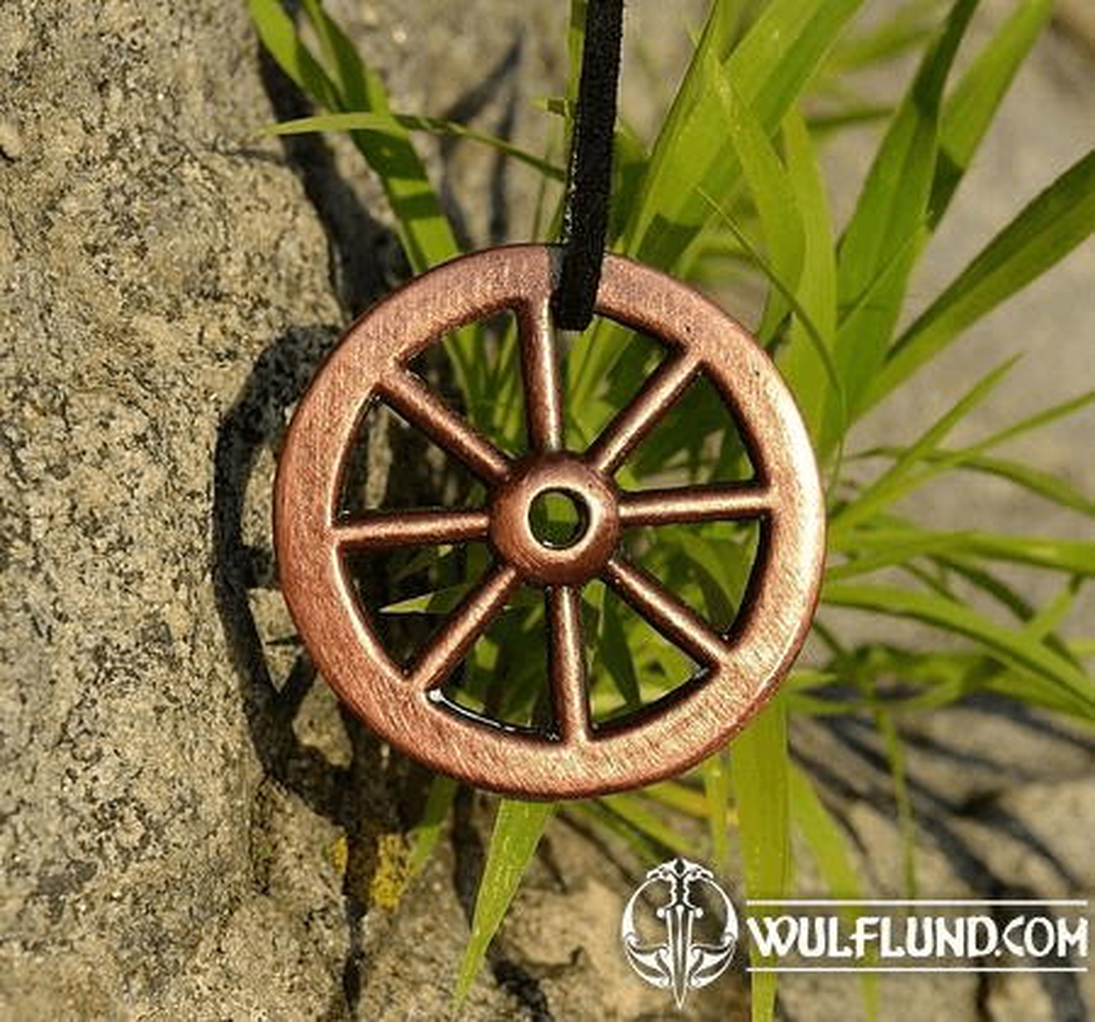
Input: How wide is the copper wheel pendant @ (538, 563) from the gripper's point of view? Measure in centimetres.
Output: 4.0 centimetres
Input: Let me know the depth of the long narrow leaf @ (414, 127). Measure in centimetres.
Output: 19.1 centimetres
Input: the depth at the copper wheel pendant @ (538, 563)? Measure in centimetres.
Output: 16.9 centimetres
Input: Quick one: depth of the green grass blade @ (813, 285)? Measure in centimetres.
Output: 19.2 centimetres
